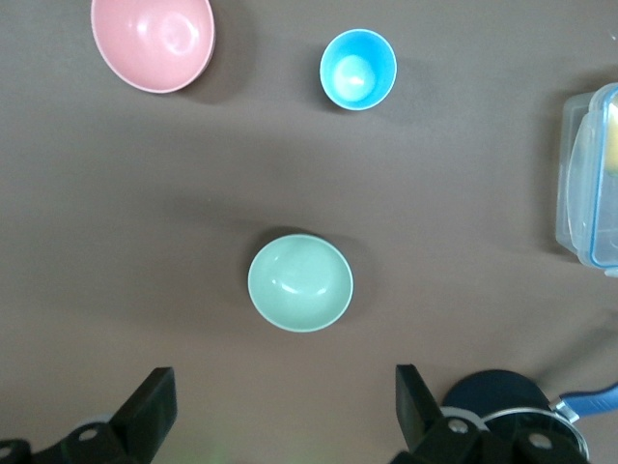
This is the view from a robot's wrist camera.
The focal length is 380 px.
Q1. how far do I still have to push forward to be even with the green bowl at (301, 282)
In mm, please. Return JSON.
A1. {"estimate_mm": 356}

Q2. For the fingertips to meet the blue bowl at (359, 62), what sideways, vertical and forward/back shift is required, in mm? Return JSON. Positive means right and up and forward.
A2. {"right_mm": 69, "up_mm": 225, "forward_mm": 293}

